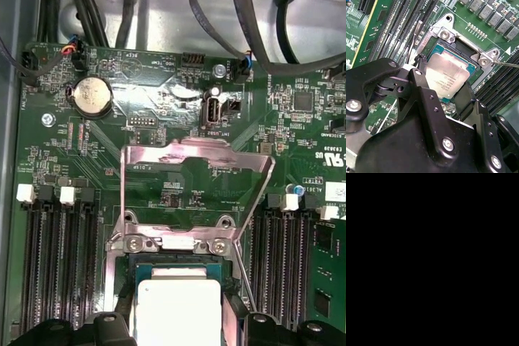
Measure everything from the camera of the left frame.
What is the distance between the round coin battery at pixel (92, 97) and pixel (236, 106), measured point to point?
They're about 8.1 centimetres apart.

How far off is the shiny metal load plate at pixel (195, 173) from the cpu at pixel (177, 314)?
It comes to 7.5 centimetres.

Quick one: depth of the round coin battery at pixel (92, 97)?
Roughly 15.4 centimetres from the viewpoint.

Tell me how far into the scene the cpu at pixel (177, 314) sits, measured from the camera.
I'd say 14.3 centimetres.

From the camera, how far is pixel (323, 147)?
The camera is 17.4 centimetres from pixel (323, 147).

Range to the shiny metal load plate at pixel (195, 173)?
16.4 centimetres, roughly.

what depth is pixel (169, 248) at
Estimated at 15.5 centimetres.

